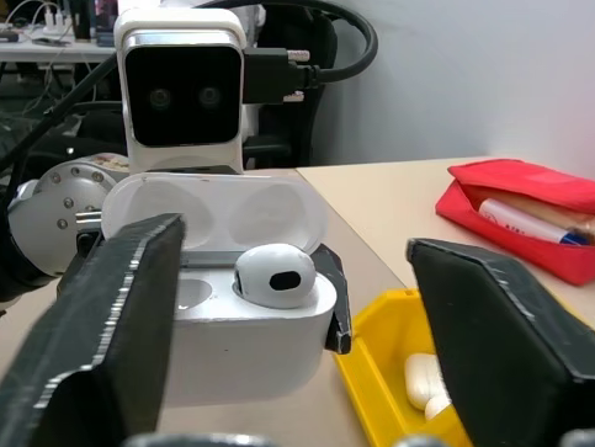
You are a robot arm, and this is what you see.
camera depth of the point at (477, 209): 70 cm
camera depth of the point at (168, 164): 17 cm
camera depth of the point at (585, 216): 61 cm
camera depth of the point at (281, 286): 12 cm
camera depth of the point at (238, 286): 13 cm
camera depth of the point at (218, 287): 13 cm
